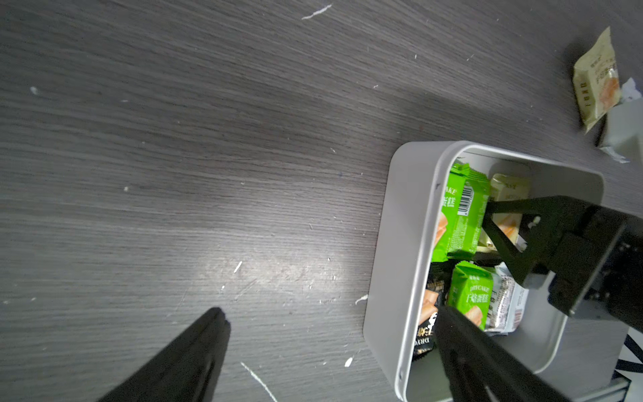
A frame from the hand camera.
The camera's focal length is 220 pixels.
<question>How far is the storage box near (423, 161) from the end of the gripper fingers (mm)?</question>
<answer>The storage box near (423, 161) sits 113 mm from the gripper's fingertips.</answer>
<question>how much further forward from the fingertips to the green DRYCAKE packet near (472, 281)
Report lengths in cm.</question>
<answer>Depth-wise, along the approach, the green DRYCAKE packet near (472, 281) lies in front of the fingers by 8 cm.</answer>
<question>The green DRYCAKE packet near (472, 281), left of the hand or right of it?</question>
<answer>Relative to my fingers, the green DRYCAKE packet near (472, 281) is on my right.</answer>
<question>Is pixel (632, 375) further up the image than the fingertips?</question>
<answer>No.</answer>
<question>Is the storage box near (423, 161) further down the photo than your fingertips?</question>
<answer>No.</answer>
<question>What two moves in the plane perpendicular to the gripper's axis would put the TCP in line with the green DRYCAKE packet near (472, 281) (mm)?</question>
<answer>The sideways and vertical offset from the gripper's axis to the green DRYCAKE packet near (472, 281) is 130 mm right and 63 mm down.</answer>
